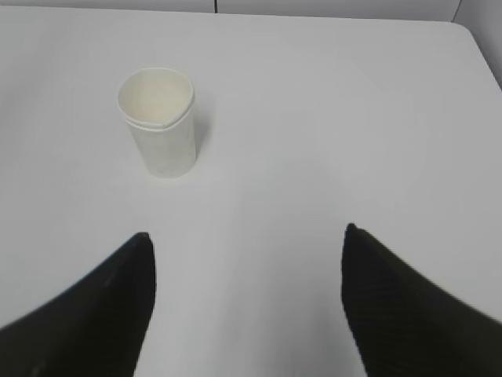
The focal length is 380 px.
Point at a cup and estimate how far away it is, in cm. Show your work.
Pixel: (155, 97)
Edge pixels: (155, 68), (158, 176)
Size in the image = √((158 - 155)² + (176 - 68)²) = 108 px
True size ≈ 10.3 cm
Depth = focal length · true size / size in the image = 380 · 10.3 / 108 = 36.2 cm
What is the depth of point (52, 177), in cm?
39.1
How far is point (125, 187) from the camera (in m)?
0.39
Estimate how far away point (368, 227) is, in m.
0.36
